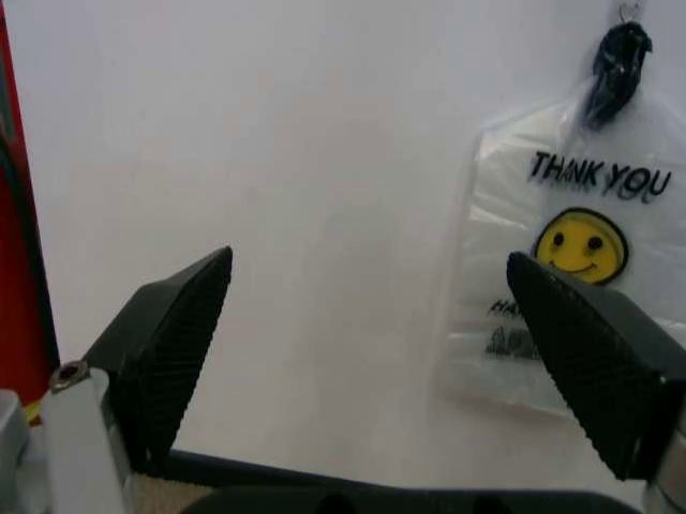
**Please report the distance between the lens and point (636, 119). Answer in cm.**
Roughly 42.4 cm

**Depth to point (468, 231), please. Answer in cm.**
Roughly 45.9 cm

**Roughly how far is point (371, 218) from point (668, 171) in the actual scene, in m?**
Roughly 0.373 m

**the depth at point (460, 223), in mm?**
Roughly 466 mm

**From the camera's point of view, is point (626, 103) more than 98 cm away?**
No

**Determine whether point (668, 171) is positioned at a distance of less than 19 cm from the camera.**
No

